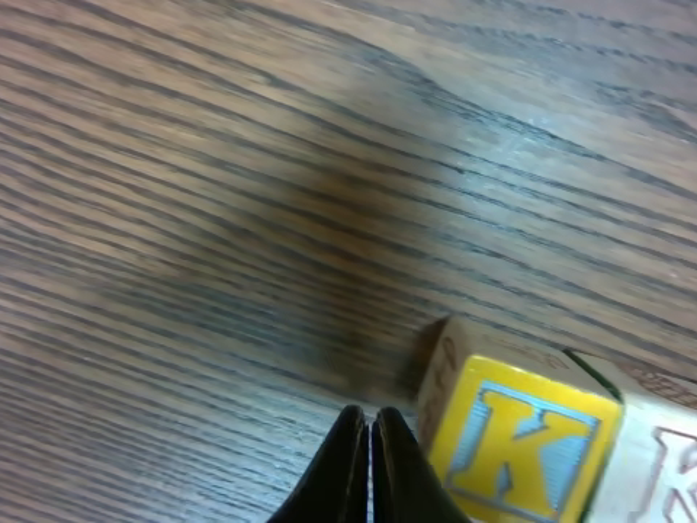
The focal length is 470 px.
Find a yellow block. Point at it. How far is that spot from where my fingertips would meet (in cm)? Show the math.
Where the fingertips would meet: at (366, 432), depth ≈ 9.5 cm
Yellow block: at (522, 429), depth ≈ 8.1 cm
Ahead = object depth − fingertip depth = 8.1 − 9.5 = -1.4 cm
Right of the fingertips ≈ 2.7 cm
Down from the fingertips ≈ -0.5 cm
Distance = √(ahead² + right² + down²) = √((-1.4)² + 2.7² + (-0.5)²) = 3.1 cm
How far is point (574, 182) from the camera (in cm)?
10.9
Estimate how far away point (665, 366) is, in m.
0.11
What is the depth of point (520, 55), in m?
0.11
